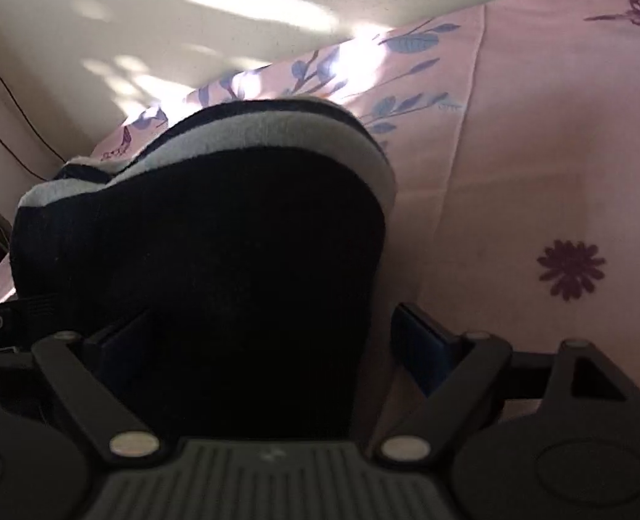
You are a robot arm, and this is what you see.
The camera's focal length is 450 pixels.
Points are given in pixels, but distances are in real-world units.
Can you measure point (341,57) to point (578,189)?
283 millimeters
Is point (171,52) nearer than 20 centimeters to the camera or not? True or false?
false
